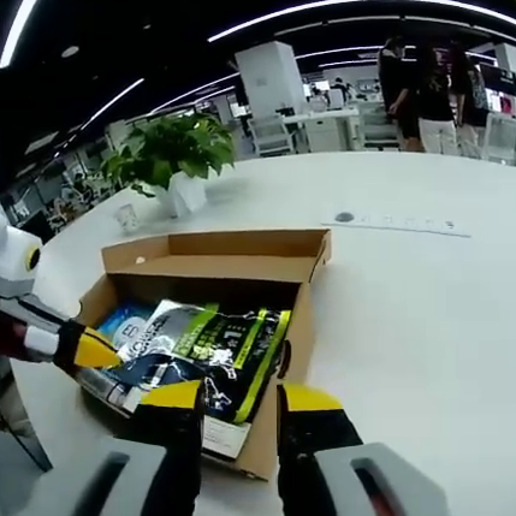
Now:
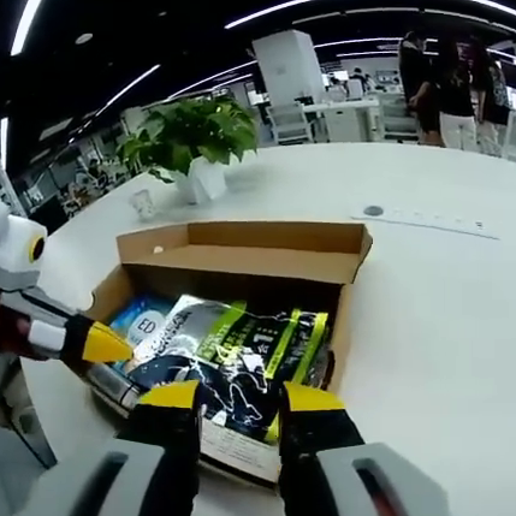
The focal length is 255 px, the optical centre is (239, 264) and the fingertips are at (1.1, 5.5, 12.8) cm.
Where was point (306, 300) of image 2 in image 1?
[270, 299]
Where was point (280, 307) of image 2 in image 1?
[249, 307]
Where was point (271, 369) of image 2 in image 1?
[240, 361]
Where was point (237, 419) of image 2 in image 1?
[209, 405]
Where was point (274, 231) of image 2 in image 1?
[246, 239]
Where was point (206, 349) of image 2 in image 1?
[182, 346]
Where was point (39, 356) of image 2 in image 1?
[32, 359]
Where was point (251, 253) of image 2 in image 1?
[225, 260]
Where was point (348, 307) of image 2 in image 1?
[307, 304]
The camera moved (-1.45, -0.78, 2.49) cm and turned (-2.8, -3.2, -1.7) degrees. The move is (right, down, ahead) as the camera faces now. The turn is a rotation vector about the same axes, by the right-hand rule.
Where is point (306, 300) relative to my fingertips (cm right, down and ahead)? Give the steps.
Match in image 1: (270, 299)
Lens distortion: small
Corrected for the turn = (270, 299) rotated by (2.8, 3.2, 1.7) degrees = (283, 288)
Disparity in x = 283 - 306 = -23 px
Pixels from centre = 283 - 239 = 44 px
Depth = (focal length * move right - pixels from centre * move ahead) / disparity = (255 * (-1.45) - 44 * 2.49) / (-23) = (-369.75 - 109.56) / (-23) = -479.31 / (-23) = 20.8 cm
Right of the camera ≈ 5.7 cm
Down from the camera ≈ 3.0 cm
Offset = (right, down, depth) - fingertips = (5.7, 3.0, 20.8) - (1.1, 5.5, 12.8) = (4.6, -2.5, 8.0) cm
If I closed now, would that point be between the fingertips? no
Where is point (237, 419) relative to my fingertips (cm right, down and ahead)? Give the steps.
Match in image 1: (209, 405)
Lens distortion: too large to triangulate
Depth ≈ 14.5 cm
Right of the camera ≈ -0.1 cm
Down from the camera ≈ 10.2 cm
Offset = (right, down, depth) - fingertips = (-0.1, 10.2, 14.5) - (1.1, 5.5, 12.8) = (-1.2, 4.7, 1.7) cm
If I closed now, would that point be between the fingertips? no
